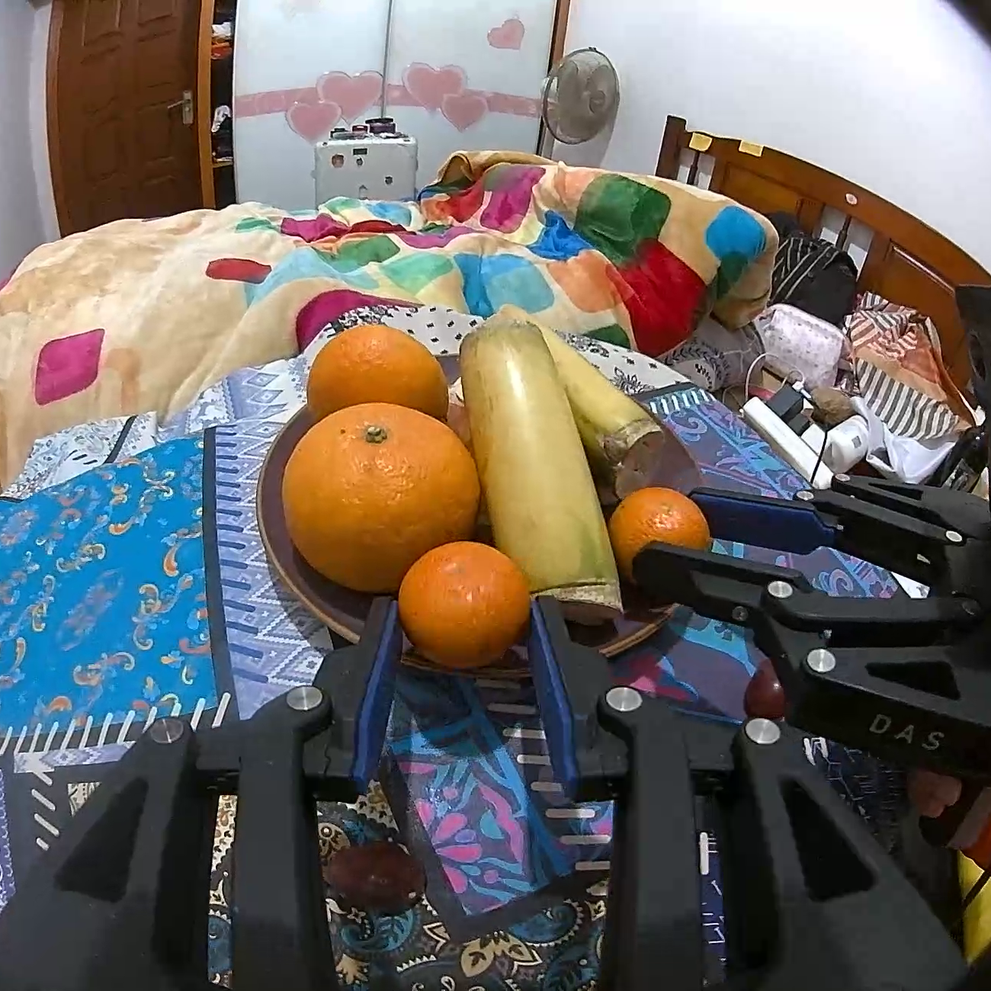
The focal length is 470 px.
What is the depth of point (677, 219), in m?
0.524
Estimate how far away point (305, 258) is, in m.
0.455
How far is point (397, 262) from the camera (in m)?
0.524
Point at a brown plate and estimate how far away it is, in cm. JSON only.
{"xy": [341, 607], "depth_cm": 14.6}
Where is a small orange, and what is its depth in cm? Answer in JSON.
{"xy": [463, 600], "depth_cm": 10.9}
